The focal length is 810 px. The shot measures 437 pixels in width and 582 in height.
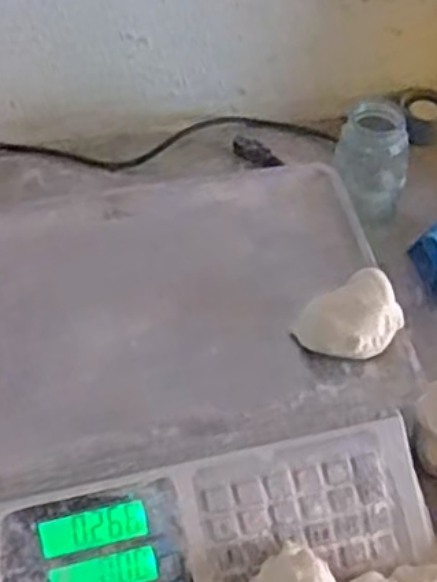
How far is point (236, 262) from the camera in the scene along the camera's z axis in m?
0.633

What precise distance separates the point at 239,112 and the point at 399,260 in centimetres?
24.5

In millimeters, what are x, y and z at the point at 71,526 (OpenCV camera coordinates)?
(-97, 158, 539)

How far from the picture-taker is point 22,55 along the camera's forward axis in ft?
2.680

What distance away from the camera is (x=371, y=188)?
728 millimetres

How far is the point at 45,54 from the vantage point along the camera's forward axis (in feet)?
2.681

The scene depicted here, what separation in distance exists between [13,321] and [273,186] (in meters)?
0.239

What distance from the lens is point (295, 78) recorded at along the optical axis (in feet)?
2.827

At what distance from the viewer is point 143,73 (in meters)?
0.837

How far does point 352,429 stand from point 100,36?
18.12 inches

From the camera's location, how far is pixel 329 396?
1.825 ft

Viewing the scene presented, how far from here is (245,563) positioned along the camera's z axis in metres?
0.537

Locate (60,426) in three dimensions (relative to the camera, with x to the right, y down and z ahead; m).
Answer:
(-0.104, 0.092, 0.549)

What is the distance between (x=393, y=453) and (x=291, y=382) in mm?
92

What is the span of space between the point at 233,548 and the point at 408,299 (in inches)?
12.30

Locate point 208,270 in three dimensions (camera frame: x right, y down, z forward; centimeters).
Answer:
(-0.6, -1.4, 62.7)

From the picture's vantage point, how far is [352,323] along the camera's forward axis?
555 millimetres
